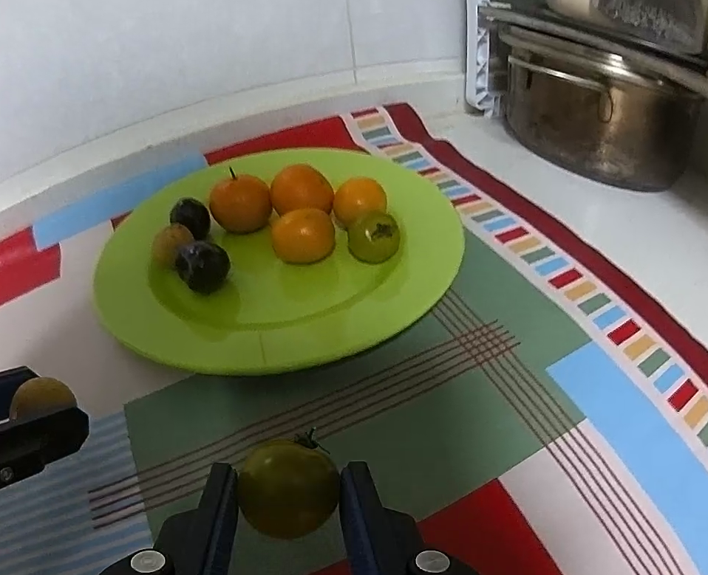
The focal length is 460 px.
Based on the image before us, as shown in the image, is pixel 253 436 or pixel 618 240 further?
pixel 618 240

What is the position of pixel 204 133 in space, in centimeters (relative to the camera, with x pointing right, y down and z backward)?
(-12.2, -13.5, -35.7)

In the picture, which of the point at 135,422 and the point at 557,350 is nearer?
the point at 135,422

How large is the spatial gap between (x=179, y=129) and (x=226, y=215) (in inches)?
5.33

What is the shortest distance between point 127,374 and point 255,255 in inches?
4.12

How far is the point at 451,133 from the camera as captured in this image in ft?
1.39

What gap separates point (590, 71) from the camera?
0.29 m

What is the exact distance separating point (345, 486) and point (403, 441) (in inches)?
3.11

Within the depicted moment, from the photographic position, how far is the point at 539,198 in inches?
12.88

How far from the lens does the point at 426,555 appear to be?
0.07 metres

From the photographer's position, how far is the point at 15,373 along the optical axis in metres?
0.13

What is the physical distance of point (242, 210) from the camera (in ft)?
0.90

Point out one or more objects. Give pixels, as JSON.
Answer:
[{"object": "dark stem", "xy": [307, 441]}]

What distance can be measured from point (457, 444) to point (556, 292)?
0.394 feet

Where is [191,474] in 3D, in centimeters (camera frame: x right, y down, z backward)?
(-6.6, 7.6, -16.7)

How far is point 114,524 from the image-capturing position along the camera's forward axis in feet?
0.48

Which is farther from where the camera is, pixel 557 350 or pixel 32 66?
pixel 32 66

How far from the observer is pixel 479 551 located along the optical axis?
0.14 metres
